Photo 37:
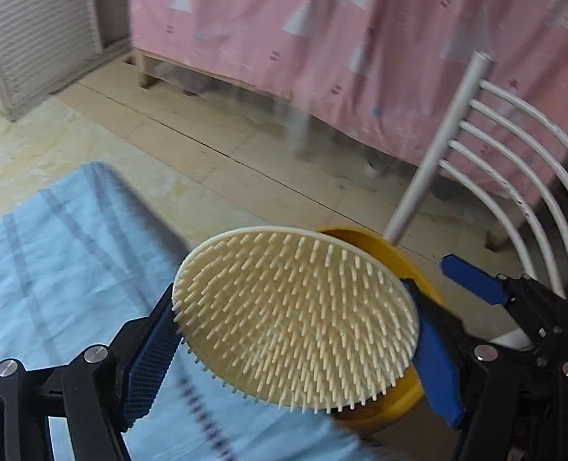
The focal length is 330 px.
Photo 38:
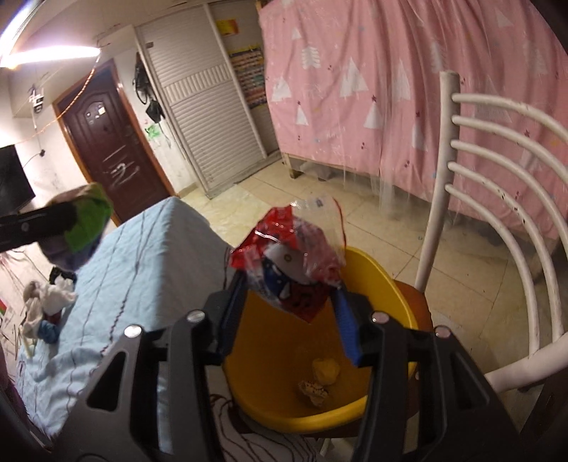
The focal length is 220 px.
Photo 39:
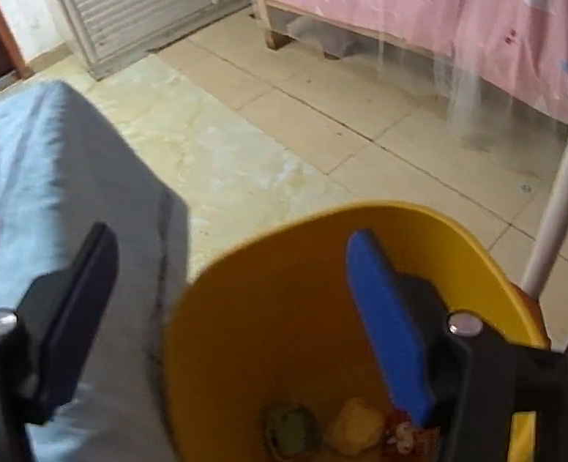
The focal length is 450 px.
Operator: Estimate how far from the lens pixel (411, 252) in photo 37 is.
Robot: 115.8 cm
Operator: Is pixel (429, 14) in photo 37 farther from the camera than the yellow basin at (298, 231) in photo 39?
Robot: Yes
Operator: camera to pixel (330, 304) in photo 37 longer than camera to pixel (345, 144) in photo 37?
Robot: No
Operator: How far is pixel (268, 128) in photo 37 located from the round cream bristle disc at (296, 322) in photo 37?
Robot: 144.9 cm
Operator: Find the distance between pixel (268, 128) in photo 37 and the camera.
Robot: 146.3 cm
